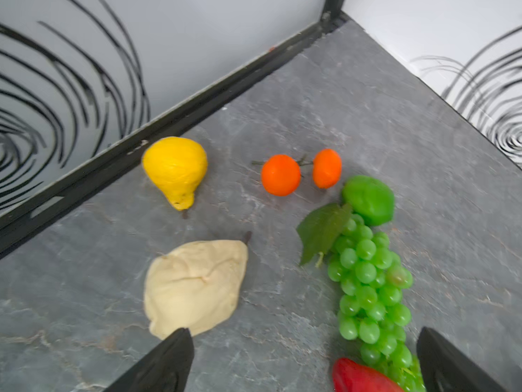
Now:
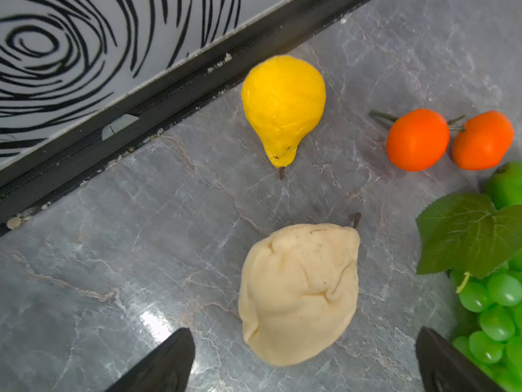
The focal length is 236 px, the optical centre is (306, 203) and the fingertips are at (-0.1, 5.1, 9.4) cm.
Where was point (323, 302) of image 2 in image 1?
[200, 283]
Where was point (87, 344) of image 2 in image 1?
[11, 385]
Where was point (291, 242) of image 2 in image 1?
[180, 251]
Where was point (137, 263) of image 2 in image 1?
[62, 305]
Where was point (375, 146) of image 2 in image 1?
[258, 184]
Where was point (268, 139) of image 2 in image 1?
[166, 190]
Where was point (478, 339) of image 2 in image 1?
[344, 300]
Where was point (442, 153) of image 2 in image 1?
[298, 180]
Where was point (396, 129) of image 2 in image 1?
[264, 170]
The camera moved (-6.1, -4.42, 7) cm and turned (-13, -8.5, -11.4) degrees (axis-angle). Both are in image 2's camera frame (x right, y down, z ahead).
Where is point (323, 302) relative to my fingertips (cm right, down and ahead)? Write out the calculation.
Same point in image 1: (200, 283)
Lens distortion: small
Corrected for the turn = (200, 283) rotated by (13, 8.5, 11.4) degrees = (236, 207)
Shift in y = 207 − 302 = -95 px
Pixels from centre = 207 − 203 = 4 px
Depth = (focal length × move down − pixels from centre × move ahead) ÷ shift = (236 × (-4.42) − 4 × 7) ÷ (-95) = (-1043.12 − 28) ÷ (-95) = -1071.12 ÷ (-95) = 11.3 cm
Right of the camera ≈ 0.8 cm
Down from the camera ≈ 4.4 cm
Offset = (right, down, depth) − fingertips = (0.8, 4.4, 11.3) − (-0.1, 5.1, 9.4) = (0.9, -0.7, 1.9) cm
Would closing now pinch that exact spot? no
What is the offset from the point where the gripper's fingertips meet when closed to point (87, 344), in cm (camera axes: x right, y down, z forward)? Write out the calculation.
Same point in image 1: (11, 385)
Lens distortion: small
Corrected for the turn = (11, 385) rotated by (13, 8.5, 11.4) degrees = (92, 251)
Shift in y = 251 − 344 = -93 px
Pixels from centre = 251 − 203 = 48 px
Depth = (focal length × move down − pixels from centre × move ahead) ÷ shift = (236 × (-4.42) − 48 × 7) ÷ (-93) = (-1043.12 − 336) ÷ (-93) = -1379.12 ÷ (-93) = 14.8 cm
Right of the camera ≈ -13.8 cm
Down from the camera ≈ 8.2 cm
Offset = (right, down, depth) − fingertips = (-13.8, 8.2, 14.8) − (-0.1, 5.1, 9.4) = (-13.7, 3.1, 5.4) cm
Would closing now pinch that exact spot? no
